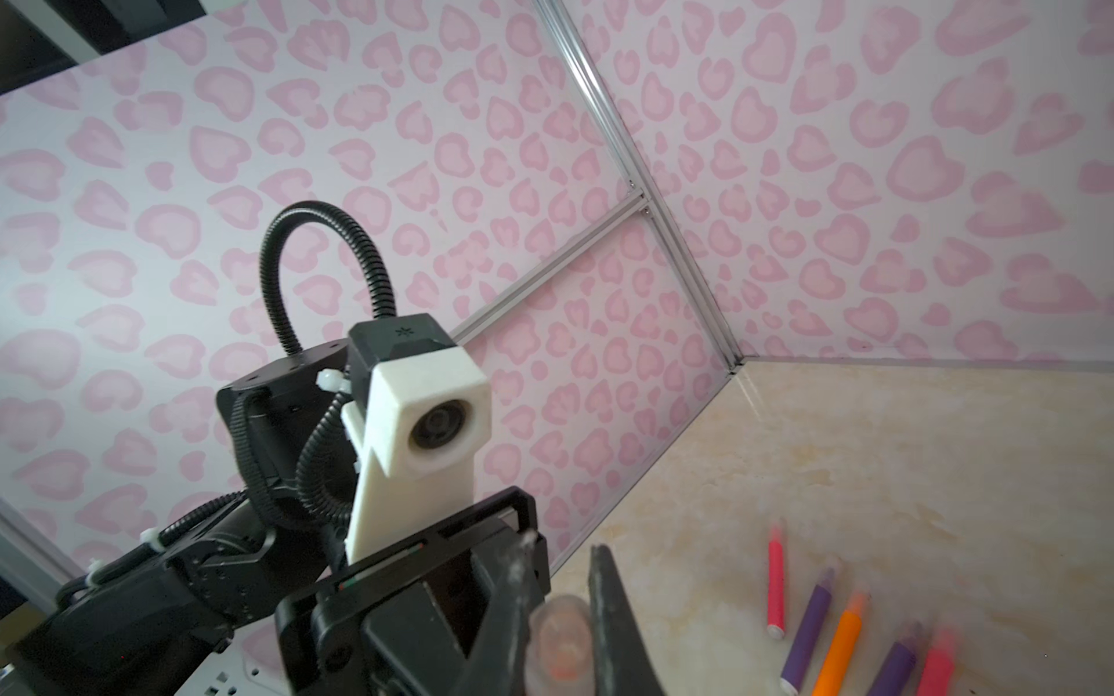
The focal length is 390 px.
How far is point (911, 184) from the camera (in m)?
0.476
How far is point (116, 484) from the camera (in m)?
0.515
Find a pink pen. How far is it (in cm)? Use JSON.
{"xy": [776, 579], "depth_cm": 42.3}
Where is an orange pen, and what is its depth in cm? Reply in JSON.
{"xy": [840, 644], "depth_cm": 34.6}
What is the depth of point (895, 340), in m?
0.594
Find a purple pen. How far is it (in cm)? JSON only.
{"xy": [811, 627], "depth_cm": 37.0}
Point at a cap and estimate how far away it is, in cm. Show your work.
Pixel: (557, 638)
Edges: (528, 644), (592, 644)
Span in pixels = 592 - 528 = 64 px
Real span ≈ 1.1 cm
Distance from the camera = focal length × real span / span in pixels = 390 × 1.1 / 64 = 6.7 cm
